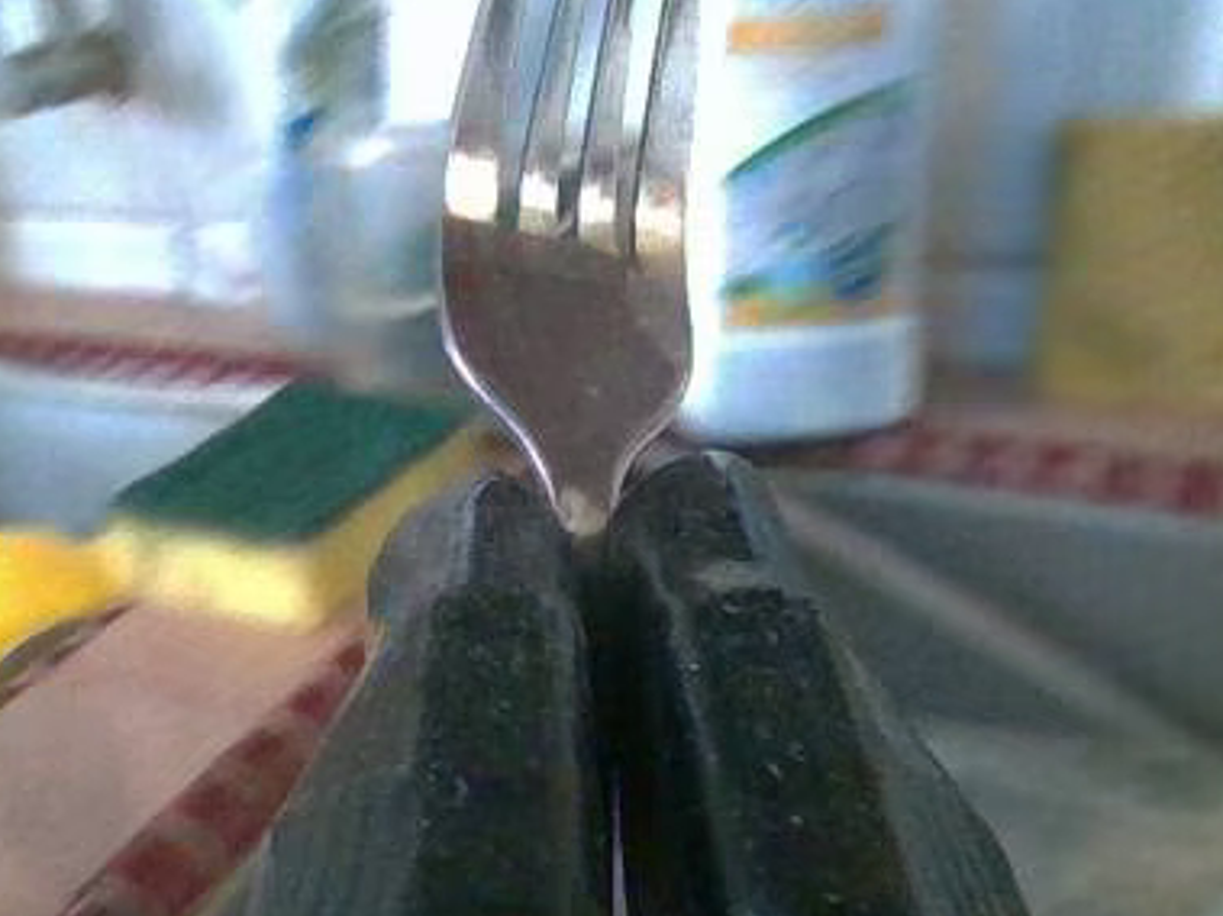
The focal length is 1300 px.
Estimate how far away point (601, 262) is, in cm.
11.7
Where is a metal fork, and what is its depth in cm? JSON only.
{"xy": [566, 295], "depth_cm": 11.6}
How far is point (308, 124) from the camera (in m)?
0.457
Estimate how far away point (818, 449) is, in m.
0.395
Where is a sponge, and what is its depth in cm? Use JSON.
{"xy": [262, 527], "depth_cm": 32.2}
